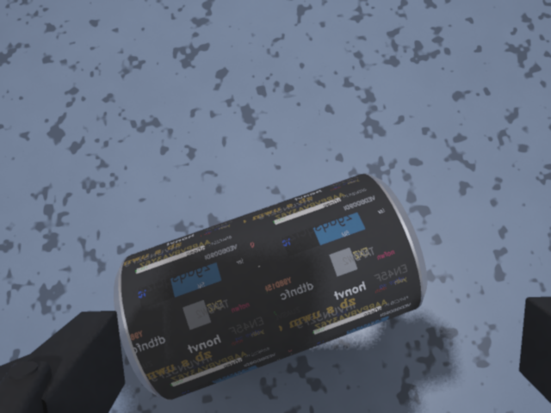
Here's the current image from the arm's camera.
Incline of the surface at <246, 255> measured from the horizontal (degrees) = 18°
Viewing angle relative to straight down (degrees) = 15°
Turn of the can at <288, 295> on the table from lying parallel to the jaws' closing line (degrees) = 18°
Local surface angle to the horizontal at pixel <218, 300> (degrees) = 7°
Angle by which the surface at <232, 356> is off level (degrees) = 48°
